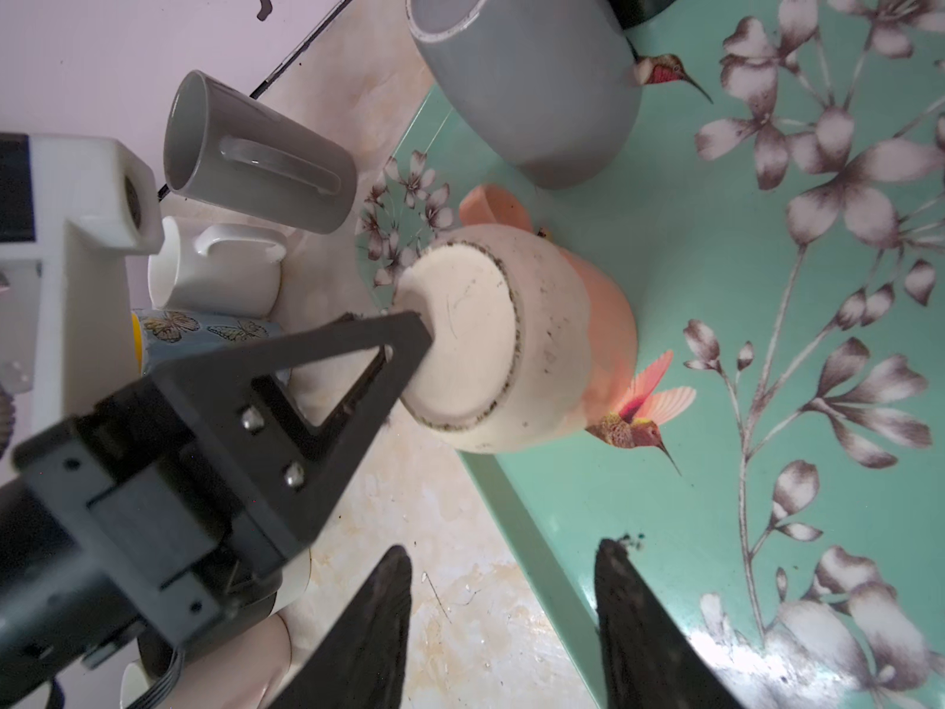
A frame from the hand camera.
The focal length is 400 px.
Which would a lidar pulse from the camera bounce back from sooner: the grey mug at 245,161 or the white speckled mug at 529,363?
the white speckled mug
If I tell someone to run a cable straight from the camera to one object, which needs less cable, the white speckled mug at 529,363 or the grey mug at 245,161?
the white speckled mug
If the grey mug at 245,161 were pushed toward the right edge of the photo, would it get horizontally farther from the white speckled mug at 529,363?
no
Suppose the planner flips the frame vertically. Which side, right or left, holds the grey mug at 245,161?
left
